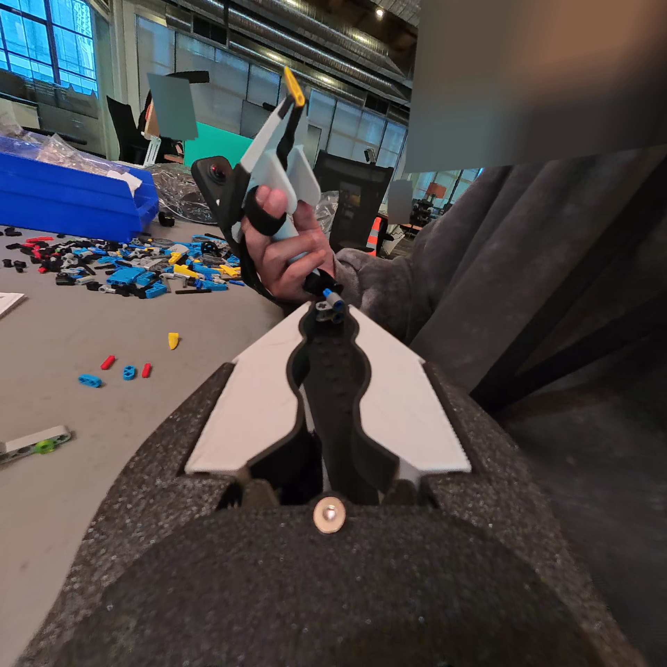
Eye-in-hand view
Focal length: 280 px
the grey table located at <108, 469> depth value (cm): 16.8
distant one of the point at <394, 27>, the grey beam located at <36, 442>: point at <394, 27>
deeper of the point at <626, 499> and the blue bin located at <72, 195>: blue bin located at <72, 195>
distance between the grey table located at <108, 469> and the grey beam located at <36, 442> (cm): 4.3
camera depth of the point at <373, 493> (cm): 17.7
